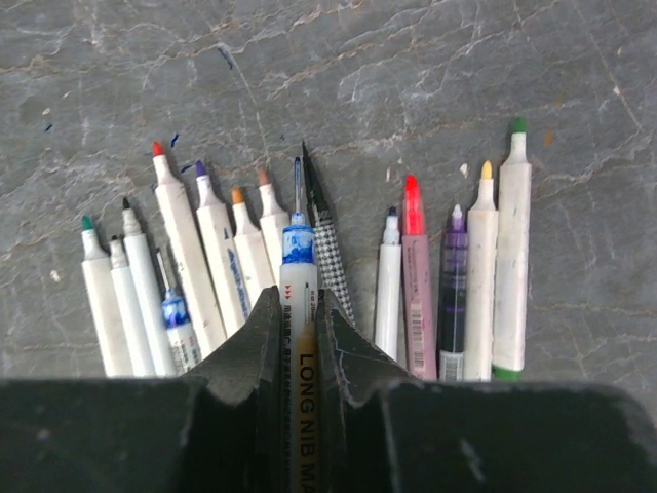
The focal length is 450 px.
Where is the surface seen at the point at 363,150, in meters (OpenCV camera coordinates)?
(0.015, -0.042, 0.195)

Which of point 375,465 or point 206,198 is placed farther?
point 206,198

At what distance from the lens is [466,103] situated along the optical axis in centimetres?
19.5

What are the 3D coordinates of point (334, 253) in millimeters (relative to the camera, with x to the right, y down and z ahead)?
(2, 3, 192)

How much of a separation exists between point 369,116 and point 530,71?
0.235 feet

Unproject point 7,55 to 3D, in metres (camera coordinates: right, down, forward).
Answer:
(-0.145, -0.086, 0.192)

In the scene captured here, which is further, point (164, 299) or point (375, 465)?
point (164, 299)

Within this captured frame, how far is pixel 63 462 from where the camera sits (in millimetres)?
30

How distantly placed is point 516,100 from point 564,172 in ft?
0.12

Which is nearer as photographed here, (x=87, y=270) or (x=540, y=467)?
(x=540, y=467)

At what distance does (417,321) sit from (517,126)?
9.4 centimetres

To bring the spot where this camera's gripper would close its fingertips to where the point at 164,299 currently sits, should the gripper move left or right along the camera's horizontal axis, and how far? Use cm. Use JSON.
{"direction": "left", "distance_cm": 6.5}

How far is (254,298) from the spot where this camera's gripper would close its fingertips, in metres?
0.05

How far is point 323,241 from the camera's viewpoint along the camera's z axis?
19.0 cm

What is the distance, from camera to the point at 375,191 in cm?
19.6

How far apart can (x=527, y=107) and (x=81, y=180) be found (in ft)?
0.66

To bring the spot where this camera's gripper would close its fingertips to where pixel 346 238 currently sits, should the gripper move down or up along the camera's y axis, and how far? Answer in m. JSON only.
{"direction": "up", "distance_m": 0.021}

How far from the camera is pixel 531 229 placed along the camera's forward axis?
0.649ft

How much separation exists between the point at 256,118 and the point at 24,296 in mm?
135

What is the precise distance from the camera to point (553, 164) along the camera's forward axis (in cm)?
19.7

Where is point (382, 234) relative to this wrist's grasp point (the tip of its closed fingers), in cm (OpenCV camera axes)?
(3.2, -2.2, 4.7)

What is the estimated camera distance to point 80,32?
192 millimetres

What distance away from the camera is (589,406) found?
0.04m

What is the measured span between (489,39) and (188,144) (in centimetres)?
13.9

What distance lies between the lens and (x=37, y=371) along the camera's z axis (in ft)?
0.65
